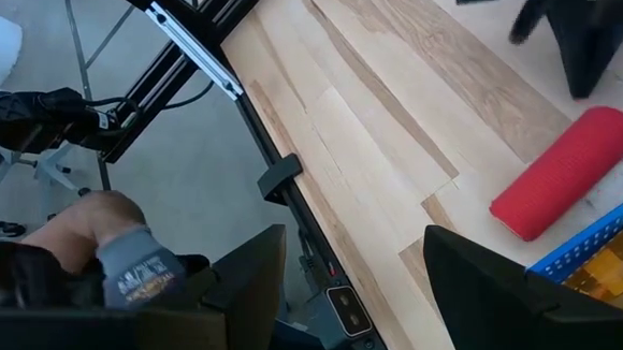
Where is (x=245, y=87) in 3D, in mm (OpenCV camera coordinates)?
(-91, -121, 489)

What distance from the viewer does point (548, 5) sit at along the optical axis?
0.765 feet

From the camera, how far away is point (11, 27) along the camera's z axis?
3841 mm

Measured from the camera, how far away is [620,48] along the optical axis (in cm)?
26.3

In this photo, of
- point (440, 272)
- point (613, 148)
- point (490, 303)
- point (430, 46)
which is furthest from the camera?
point (430, 46)

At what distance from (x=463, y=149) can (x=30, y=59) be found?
4.86 meters

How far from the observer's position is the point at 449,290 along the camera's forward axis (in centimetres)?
8.7

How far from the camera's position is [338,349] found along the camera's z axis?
0.921 feet

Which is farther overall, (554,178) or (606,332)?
(554,178)

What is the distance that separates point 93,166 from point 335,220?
8.934 feet

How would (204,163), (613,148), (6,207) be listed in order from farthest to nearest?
(6,207) > (204,163) > (613,148)

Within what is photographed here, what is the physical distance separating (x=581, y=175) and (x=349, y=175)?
198mm

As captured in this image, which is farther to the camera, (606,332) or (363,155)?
(363,155)

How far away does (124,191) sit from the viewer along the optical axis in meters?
2.26

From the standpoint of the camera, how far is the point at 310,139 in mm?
406

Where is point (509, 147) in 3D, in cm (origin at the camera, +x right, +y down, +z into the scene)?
(16.8, -2.3, 28.9)

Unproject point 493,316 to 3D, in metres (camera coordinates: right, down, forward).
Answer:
(0.037, 0.028, 0.068)

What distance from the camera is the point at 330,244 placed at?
0.36 meters

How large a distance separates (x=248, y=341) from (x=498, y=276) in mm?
53

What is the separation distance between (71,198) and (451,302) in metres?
2.98

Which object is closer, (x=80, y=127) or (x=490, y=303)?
(x=490, y=303)

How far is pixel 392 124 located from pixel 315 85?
11.7 cm

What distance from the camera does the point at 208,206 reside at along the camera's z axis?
1.79m
